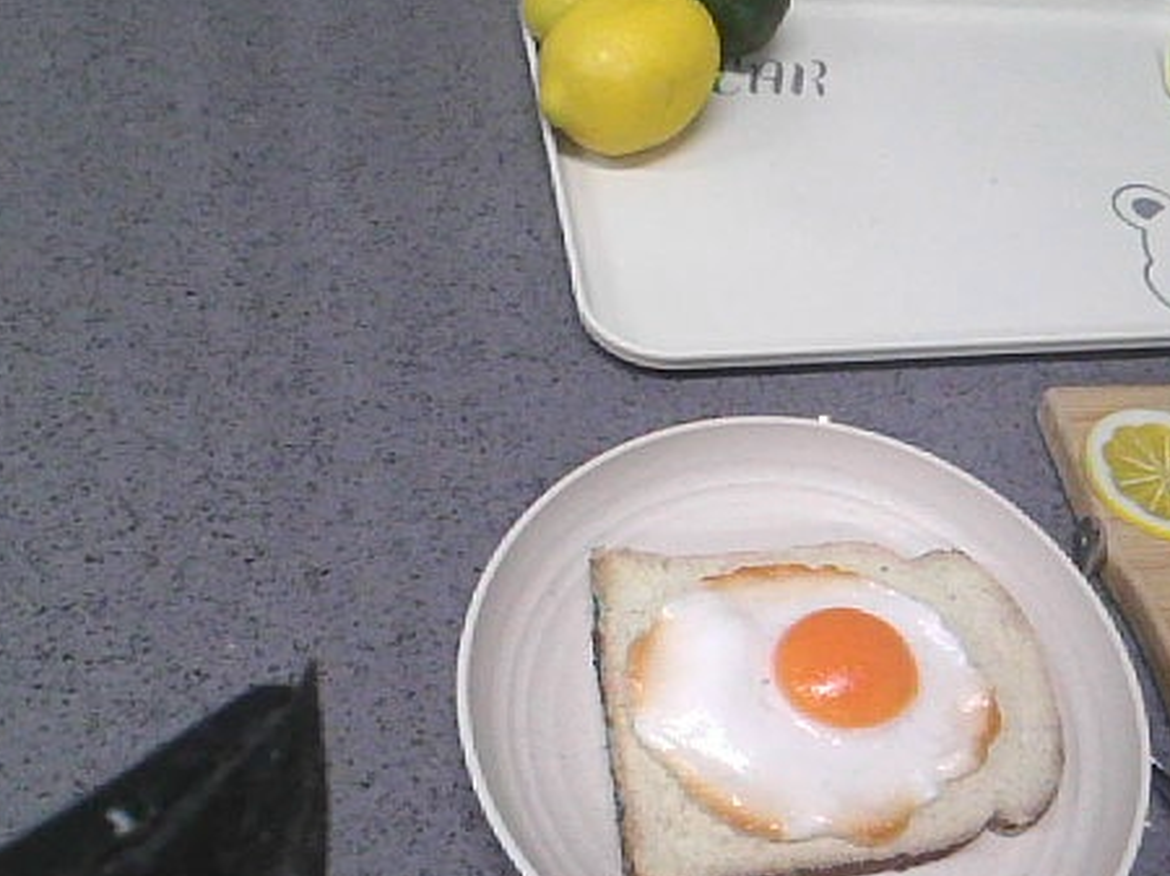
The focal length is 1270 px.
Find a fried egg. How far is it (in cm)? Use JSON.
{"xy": [809, 700], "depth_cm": 36.0}
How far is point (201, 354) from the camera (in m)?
0.442
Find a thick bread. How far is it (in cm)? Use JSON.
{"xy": [682, 856], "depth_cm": 33.3}
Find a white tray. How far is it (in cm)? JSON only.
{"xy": [942, 170], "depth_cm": 58.1}
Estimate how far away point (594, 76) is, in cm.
51.0
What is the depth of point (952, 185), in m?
0.575
